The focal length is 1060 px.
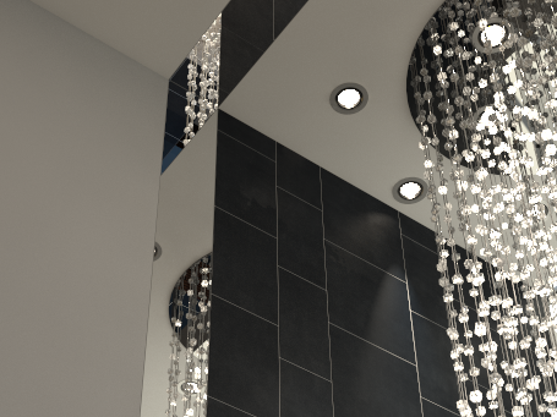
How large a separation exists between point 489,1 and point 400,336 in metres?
1.60

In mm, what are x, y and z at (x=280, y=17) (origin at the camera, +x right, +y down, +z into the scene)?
(1, -875, 5185)

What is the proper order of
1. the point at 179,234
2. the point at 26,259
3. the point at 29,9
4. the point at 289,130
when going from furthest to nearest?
the point at 289,130 > the point at 29,9 > the point at 179,234 > the point at 26,259

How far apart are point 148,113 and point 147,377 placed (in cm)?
155

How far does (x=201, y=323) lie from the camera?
4403mm

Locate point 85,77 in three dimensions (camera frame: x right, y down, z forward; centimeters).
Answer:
(-90, -60, 497)

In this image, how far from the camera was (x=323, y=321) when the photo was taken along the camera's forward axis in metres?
4.95

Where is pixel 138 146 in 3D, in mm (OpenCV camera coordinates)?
(-640, -280, 4899)

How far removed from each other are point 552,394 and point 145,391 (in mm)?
1477

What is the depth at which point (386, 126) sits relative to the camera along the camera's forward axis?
563cm

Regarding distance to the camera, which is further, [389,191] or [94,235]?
[389,191]

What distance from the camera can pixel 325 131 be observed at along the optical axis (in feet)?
18.5

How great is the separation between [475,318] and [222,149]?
5.55 ft

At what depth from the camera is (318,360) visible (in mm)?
4749

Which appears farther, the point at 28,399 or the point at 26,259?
the point at 26,259

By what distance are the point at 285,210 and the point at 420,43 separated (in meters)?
1.00

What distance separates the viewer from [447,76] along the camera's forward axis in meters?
5.42

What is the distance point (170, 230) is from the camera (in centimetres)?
466

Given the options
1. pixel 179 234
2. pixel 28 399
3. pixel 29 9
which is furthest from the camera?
pixel 29 9

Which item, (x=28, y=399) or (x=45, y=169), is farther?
(x=45, y=169)

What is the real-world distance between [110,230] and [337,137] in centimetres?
166

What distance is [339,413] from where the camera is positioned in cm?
460

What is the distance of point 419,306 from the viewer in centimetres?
555
